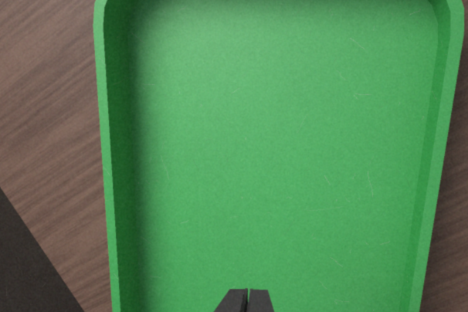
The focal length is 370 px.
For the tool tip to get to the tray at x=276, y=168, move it 0.8 cm to the right, 2.4 cm up and 10.4 cm forward.
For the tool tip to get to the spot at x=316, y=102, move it 3.1 cm to the right, 6.3 cm up and 10.3 cm forward.
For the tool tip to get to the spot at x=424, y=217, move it 8.6 cm to the right, 0.8 cm up and 6.6 cm forward.
